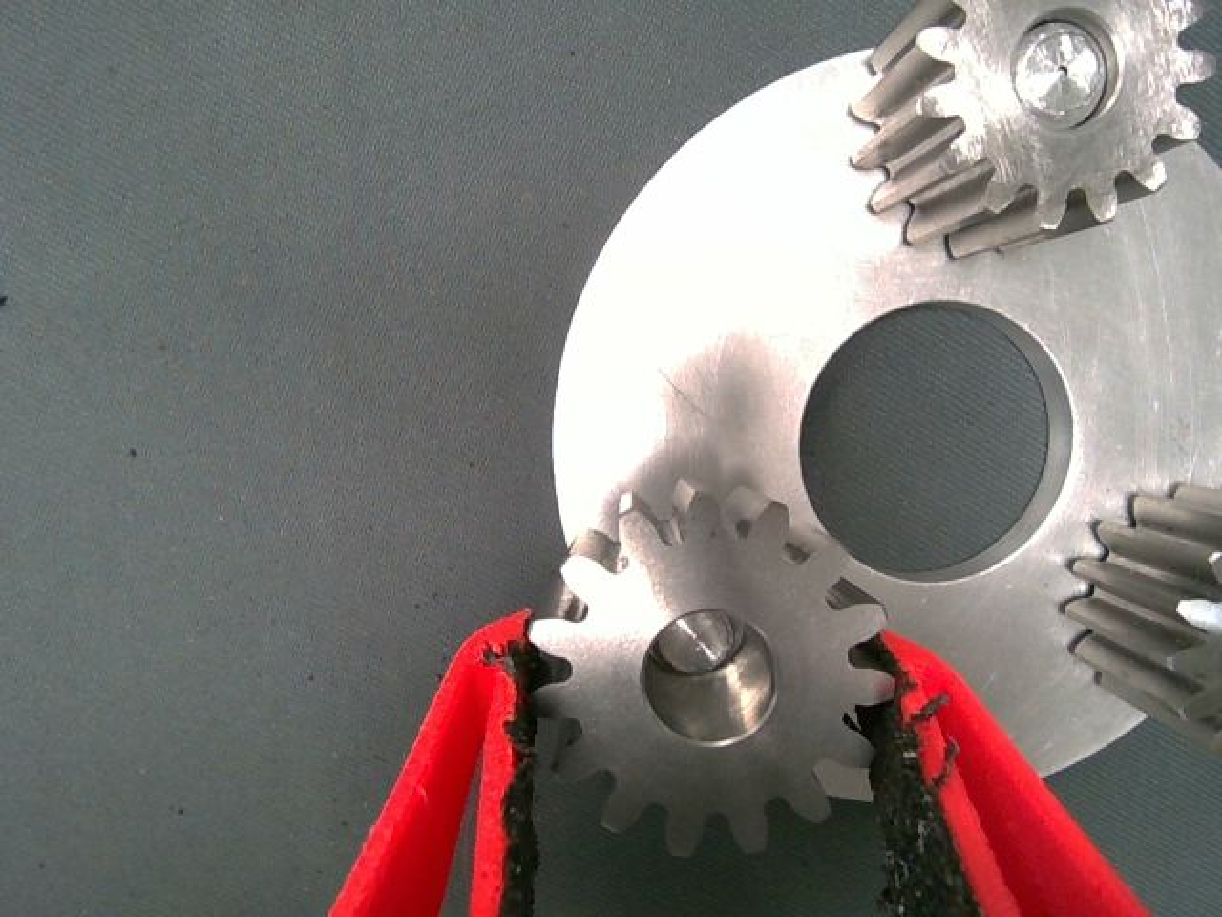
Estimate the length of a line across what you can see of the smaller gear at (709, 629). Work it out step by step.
Real span ≈ 3.7 cm
Endpoints: (700, 490), (721, 812)
Span in the image = √((721 − 700)² + (812 − 490)²) = 323 px
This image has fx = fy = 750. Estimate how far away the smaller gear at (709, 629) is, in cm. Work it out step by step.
Depth = focal length × real span / span in the image = 750 × 3.7 / 323 = 8.6 cm
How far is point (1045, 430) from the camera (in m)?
0.144
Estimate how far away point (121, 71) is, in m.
0.127
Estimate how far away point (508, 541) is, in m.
0.141
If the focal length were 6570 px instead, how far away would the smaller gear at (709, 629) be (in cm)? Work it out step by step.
Depth = focal length × real span / span in the image = 6570 × 3.7 / 323 = 75.3 cm
